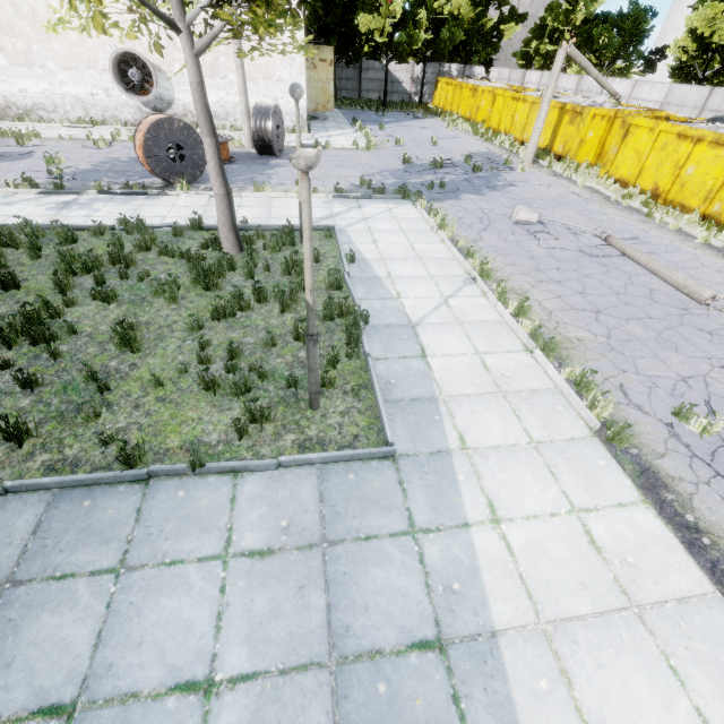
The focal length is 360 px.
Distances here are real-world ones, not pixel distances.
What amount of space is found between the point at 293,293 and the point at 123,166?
12.5m

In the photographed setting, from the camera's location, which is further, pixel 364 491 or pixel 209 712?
pixel 364 491

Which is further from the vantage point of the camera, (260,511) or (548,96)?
(548,96)

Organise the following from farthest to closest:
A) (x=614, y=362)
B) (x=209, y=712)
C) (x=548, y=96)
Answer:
1. (x=548, y=96)
2. (x=614, y=362)
3. (x=209, y=712)

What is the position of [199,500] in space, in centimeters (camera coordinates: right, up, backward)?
(-187, -160, -417)

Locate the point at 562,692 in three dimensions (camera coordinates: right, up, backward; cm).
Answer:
(170, -281, -307)

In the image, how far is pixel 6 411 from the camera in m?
4.98

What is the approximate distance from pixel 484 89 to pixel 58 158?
2928 centimetres

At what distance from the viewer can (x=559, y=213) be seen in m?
13.0

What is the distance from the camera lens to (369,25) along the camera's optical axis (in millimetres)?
30375

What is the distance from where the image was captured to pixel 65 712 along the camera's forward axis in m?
2.81

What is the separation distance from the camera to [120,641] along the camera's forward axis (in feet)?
10.4

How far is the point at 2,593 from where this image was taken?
3381 millimetres

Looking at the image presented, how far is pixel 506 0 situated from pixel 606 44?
1519cm

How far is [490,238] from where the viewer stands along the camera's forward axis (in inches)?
431

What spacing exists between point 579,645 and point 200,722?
10.8ft

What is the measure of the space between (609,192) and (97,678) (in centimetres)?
2023

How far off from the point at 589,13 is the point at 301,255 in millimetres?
41870

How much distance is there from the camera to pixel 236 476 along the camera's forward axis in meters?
4.43

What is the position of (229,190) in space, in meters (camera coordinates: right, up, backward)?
(-3.10, 3.99, -8.43)

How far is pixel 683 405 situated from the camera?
5.43m

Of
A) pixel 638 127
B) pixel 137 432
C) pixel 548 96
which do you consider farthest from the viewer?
pixel 548 96

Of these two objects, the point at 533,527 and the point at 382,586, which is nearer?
the point at 382,586
